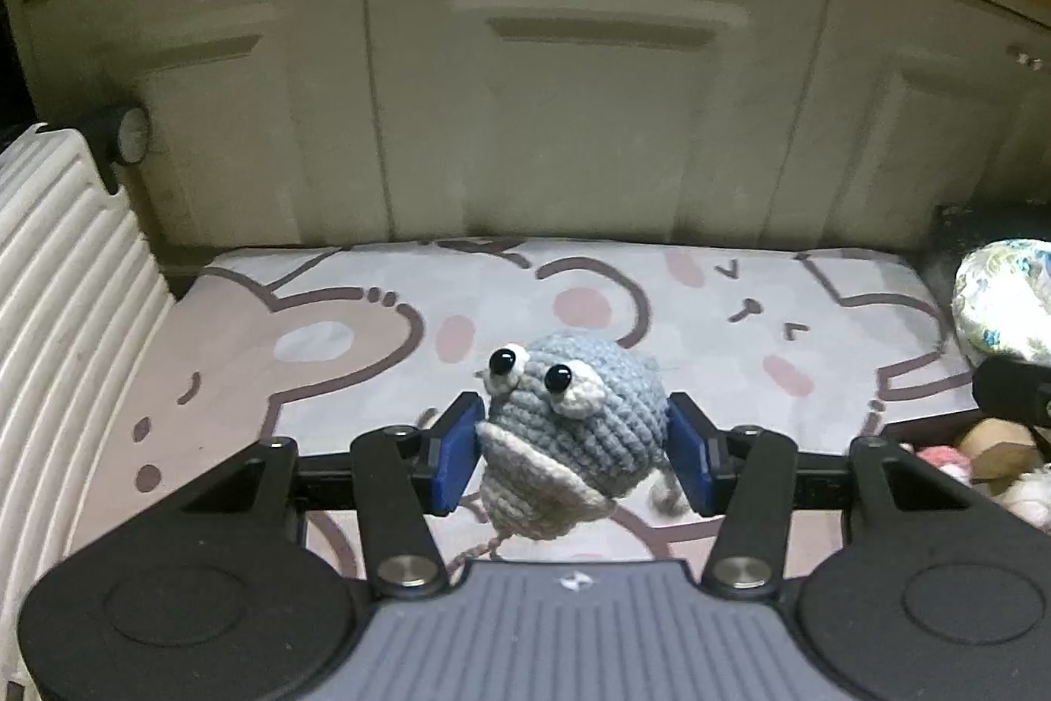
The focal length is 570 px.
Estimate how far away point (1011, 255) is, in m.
0.16
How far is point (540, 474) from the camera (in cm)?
12.5
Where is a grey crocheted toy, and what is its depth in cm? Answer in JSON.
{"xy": [577, 417], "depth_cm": 12.6}
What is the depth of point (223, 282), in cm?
44.8
